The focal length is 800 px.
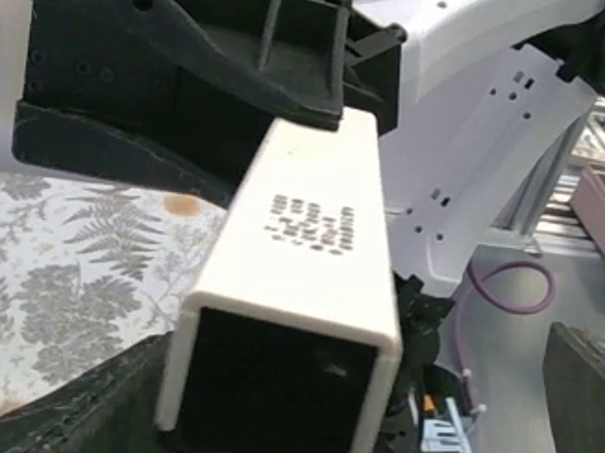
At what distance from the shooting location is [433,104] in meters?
0.899

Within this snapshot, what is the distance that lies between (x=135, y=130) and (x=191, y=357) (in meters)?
0.173

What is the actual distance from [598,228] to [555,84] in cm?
51.1

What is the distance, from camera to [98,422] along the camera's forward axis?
4.23 inches

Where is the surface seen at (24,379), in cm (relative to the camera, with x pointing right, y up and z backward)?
(-21.9, -12.3, -65.2)

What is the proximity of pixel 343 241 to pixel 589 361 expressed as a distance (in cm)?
4.3

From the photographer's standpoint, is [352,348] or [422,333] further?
[422,333]

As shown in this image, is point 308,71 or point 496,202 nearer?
point 308,71

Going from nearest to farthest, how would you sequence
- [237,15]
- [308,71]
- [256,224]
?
[256,224]
[308,71]
[237,15]

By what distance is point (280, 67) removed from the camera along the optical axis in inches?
9.28

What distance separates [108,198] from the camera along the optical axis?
872 millimetres

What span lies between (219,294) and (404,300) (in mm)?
510

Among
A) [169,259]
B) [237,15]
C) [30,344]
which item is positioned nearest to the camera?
[237,15]

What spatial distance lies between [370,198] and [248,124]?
118mm

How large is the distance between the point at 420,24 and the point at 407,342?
0.269m

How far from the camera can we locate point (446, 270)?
60.3 cm

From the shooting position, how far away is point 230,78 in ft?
0.722

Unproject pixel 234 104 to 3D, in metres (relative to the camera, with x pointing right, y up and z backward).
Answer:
(-0.022, 0.040, -0.268)

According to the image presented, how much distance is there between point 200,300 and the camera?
4.06 inches

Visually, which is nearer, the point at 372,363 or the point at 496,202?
the point at 372,363

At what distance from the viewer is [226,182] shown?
0.786 feet

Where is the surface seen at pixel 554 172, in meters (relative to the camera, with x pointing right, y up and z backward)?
(0.303, 0.064, -0.934)

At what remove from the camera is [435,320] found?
2.020 ft
